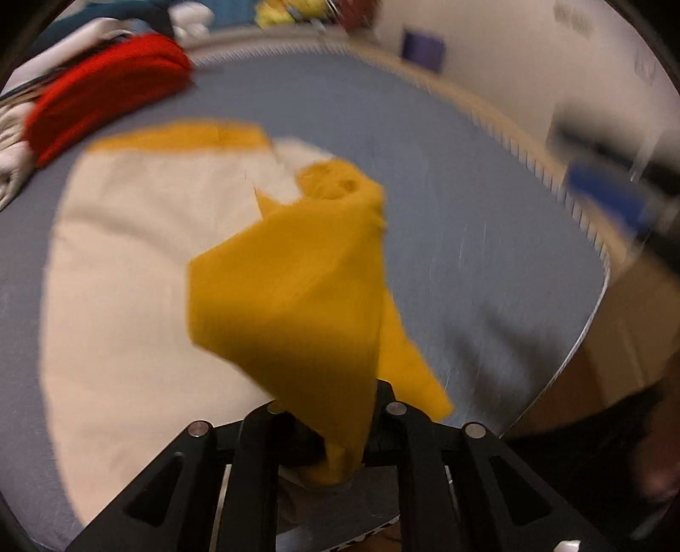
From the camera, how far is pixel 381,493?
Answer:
About 158mm
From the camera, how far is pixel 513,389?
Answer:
About 218mm
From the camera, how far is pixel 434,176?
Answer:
About 380mm
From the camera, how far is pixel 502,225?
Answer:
About 346mm
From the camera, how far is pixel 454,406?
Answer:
About 204mm
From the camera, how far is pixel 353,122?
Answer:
About 444mm
